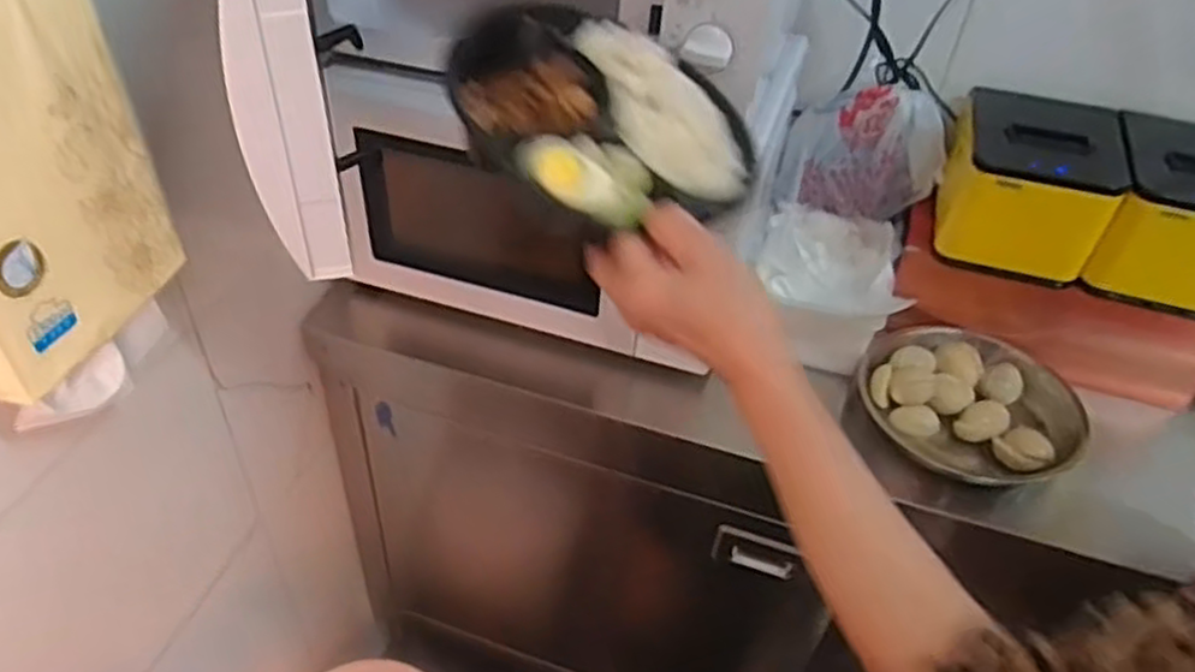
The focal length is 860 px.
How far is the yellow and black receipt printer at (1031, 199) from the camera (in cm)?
86.9
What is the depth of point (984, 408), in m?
0.861
